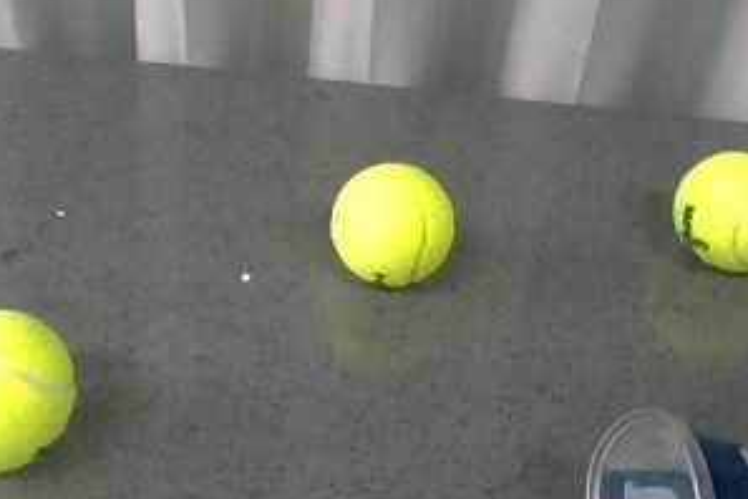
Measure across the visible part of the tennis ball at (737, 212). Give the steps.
Physical span: about 6.7 cm
Edges: (737, 152), (737, 270)
Apparent span = 270 - 152 = 118 px
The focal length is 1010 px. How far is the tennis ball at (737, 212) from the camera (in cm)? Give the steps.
Depth = focal length * physical span / apparent span = 1010 * 6.7 / 118 = 57.3 cm
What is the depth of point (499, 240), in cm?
60.1
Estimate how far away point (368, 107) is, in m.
0.74
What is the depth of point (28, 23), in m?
0.78
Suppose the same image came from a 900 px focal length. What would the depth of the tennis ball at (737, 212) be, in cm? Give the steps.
Depth = focal length * physical span / apparent span = 900 * 6.7 / 118 = 51.1 cm
